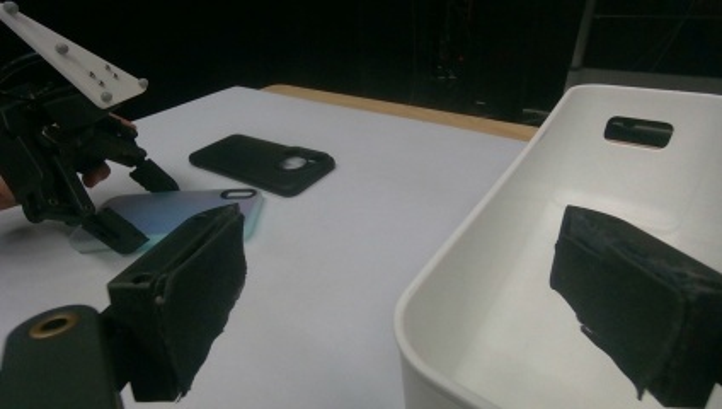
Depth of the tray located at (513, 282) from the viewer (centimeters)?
~24.1 centimeters.

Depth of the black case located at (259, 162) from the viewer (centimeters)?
~39.7 centimeters.

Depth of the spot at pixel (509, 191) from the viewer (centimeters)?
~18.5 centimeters.

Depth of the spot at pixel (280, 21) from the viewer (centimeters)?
~148.3 centimeters.

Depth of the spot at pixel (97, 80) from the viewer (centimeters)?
~25.5 centimeters.

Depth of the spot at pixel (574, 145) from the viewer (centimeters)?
~29.2 centimeters.

